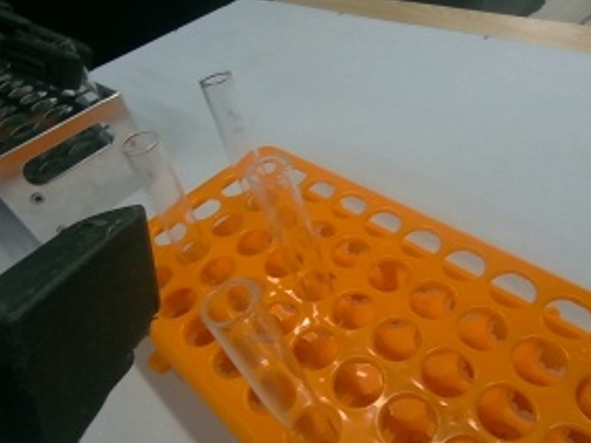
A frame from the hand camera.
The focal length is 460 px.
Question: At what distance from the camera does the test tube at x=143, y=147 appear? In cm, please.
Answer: Looks like 17.7 centimetres.

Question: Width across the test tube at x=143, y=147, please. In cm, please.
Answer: I'd put it at 1.5 centimetres.

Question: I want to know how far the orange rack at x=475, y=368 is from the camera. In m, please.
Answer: I'd say 0.159 metres.

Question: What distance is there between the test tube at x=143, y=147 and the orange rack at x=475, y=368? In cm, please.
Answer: My estimate is 15.0 centimetres.

